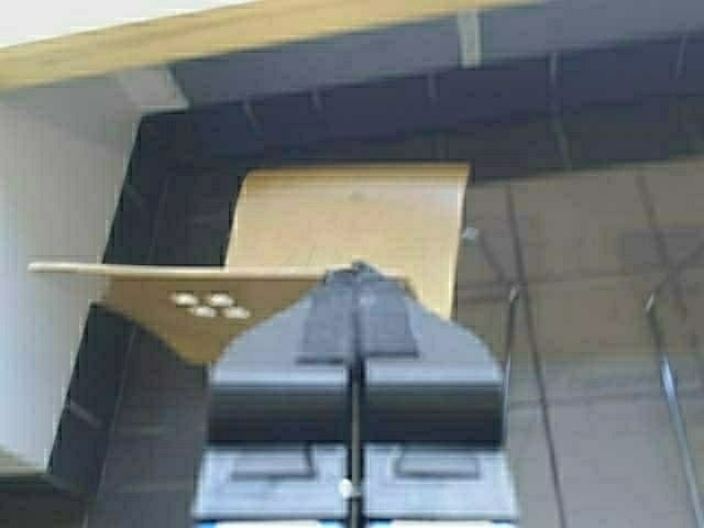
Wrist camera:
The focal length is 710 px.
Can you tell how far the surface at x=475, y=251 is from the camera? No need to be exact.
1.4 metres
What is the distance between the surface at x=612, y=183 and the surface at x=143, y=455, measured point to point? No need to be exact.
1.1 metres
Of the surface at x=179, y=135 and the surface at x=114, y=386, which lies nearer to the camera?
The surface at x=114, y=386
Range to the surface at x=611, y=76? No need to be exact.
1.5 metres
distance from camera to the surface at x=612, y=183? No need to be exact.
1.4 metres
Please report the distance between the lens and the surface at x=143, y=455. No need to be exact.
1.3 metres
